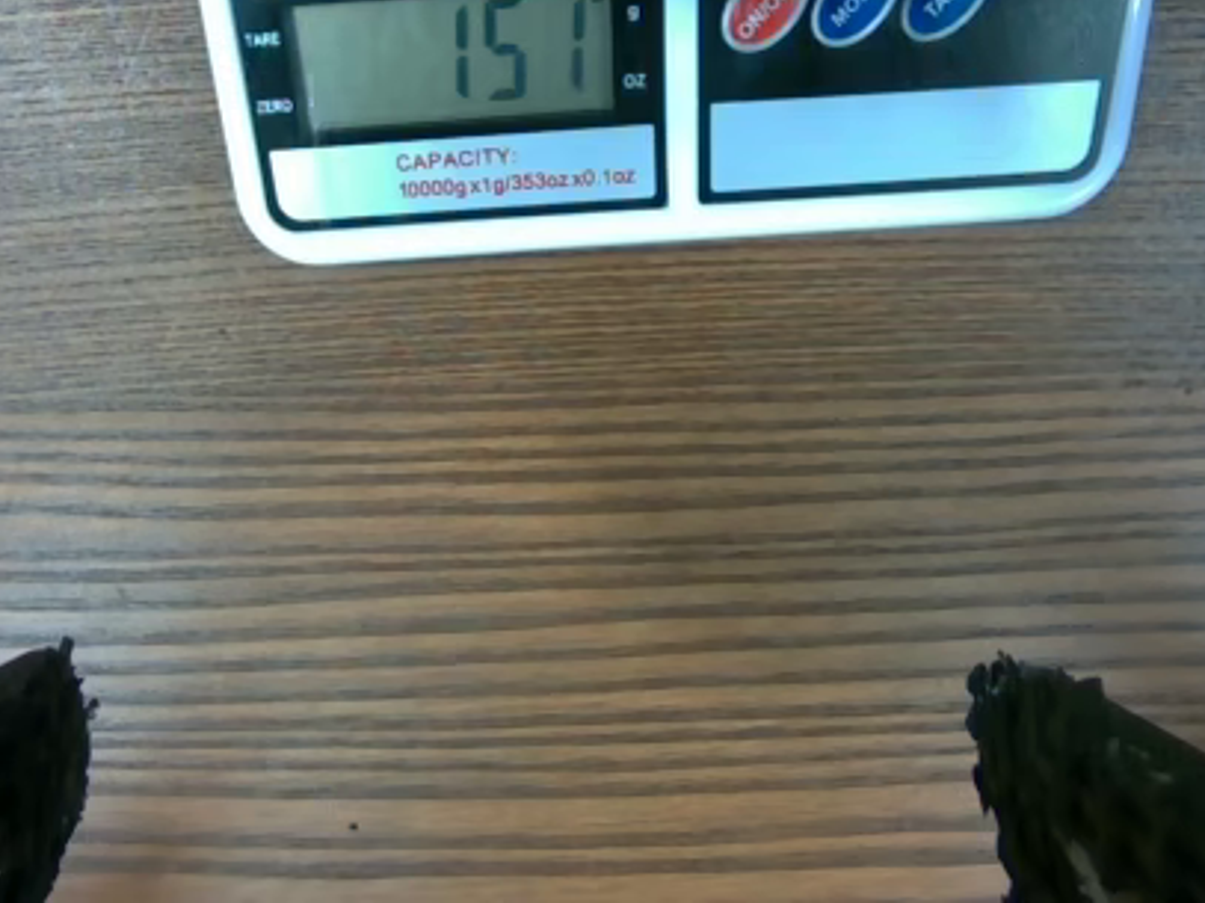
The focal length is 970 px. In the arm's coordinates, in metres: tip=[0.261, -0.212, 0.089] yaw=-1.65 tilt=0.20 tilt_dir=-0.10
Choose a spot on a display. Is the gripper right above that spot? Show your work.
Display: at (415, 60)
Going straight down, the gripper lands at: (546, 413)
Error right in the image ≈ -0.021 m
Error up in the image ≈ 0.066 m
Image right, in the arm's axes = (cos(yaw), sin(yaw)) = (cos(-1.65), sin(-1.65)) = (-0.079, -0.997)
Image up, in the arm's axes = (-sin(yaw), cos(yaw)) = (0.997, -0.079)
Move = error right × image right + error up × image up = -0.021 × (-0.079, -0.997) + 0.066 × (0.997, -0.079) = (0.067, 0.016) m
Target = tip + move = (0.261, -0.212) + (0.067, 0.016) = (0.328, -0.196) m
Length of the move = √(0.067² + 0.016²) = 0.069 m
Lined up (within 0.02 m)? 0.069 ≥ 0.02, so no
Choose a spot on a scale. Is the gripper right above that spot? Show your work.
Scale: at (522, 78)
Going straight down, the gripper lands at: (546, 413)
Error right in the image ≈ -0.004 m
Error up in the image ≈ 0.063 m
Image right, in the arm's axes = (cos(yaw), sin(yaw)) = (cos(-1.65), sin(-1.65)) = (-0.079, -0.997)
Image up, in the arm's axes = (-sin(yaw), cos(yaw)) = (0.997, -0.079)
Move = error right × image right + error up × image up = -0.004 × (-0.079, -0.997) + 0.063 × (0.997, -0.079) = (0.063, -0.001) m
Target = tip + move = (0.261, -0.212) + (0.063, -0.001) = (0.324, -0.213) m
Length of the move = √(0.063² + (-0.001)²) = 0.063 m
Lined up (within 0.02 m)? 0.063 ≥ 0.02, so no
